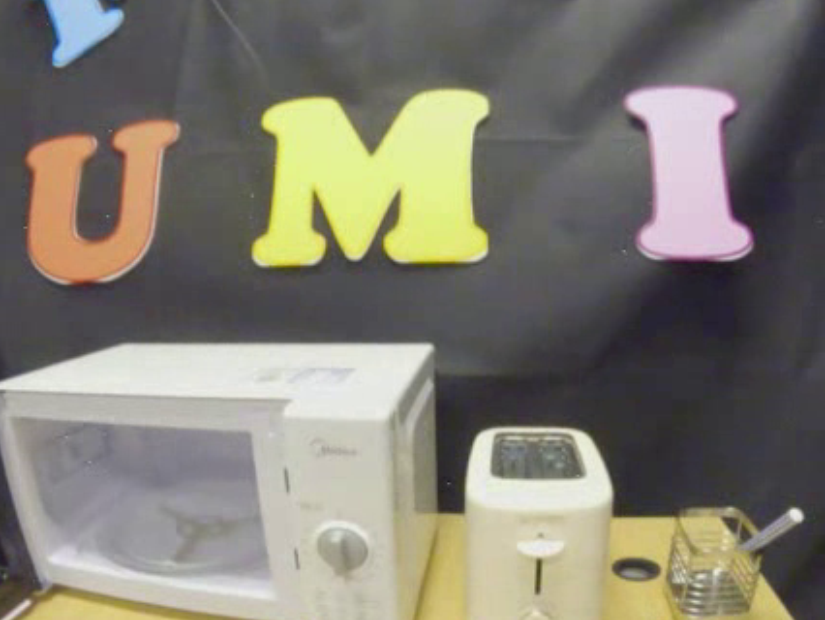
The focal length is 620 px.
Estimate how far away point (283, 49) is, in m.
0.806
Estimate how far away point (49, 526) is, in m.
0.550
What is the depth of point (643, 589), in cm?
62.4
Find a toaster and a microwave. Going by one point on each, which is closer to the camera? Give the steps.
Toaster: at (537, 477), depth ≈ 56.1 cm
Microwave: at (192, 477), depth ≈ 80.5 cm
Depths: 56.1 < 80.5
Closer: toaster
